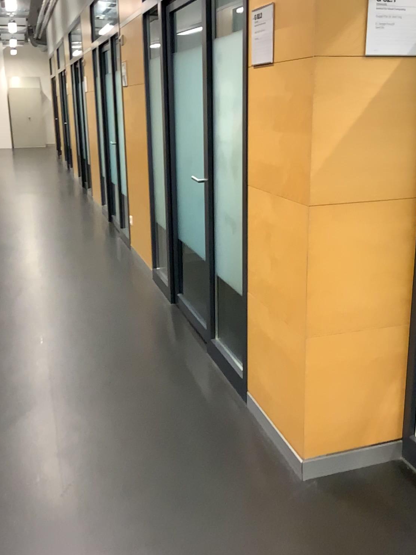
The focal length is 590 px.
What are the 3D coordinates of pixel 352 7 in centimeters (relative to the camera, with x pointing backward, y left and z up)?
(-191, -48, 89)

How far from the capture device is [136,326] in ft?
12.8

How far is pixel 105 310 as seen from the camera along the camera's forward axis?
4.22 m

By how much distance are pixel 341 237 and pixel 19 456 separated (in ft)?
5.26

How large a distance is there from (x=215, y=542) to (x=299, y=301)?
0.87m

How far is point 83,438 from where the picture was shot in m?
2.66

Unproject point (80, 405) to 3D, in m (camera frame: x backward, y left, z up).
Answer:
(-2.94, 0.62, -0.62)

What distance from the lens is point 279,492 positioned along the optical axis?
7.54 feet

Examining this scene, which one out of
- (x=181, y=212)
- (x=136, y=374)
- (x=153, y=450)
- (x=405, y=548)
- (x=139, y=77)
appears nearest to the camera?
(x=405, y=548)

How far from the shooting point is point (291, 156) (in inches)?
82.1

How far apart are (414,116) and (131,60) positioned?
3.21m

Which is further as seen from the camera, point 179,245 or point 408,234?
point 179,245

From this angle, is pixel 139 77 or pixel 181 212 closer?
pixel 181 212

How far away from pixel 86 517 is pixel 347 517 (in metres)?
0.93

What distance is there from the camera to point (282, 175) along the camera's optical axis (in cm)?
216

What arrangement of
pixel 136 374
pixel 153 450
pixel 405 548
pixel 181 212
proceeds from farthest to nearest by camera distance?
pixel 181 212 > pixel 136 374 > pixel 153 450 > pixel 405 548

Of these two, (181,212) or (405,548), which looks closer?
(405,548)

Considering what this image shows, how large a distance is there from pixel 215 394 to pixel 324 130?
1537 millimetres

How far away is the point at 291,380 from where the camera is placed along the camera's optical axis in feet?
7.46

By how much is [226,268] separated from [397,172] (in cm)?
122

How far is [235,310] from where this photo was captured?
3.08 meters

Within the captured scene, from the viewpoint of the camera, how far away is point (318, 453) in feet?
7.80

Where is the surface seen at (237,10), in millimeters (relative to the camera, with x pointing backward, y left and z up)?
(-2788, -143, 1284)
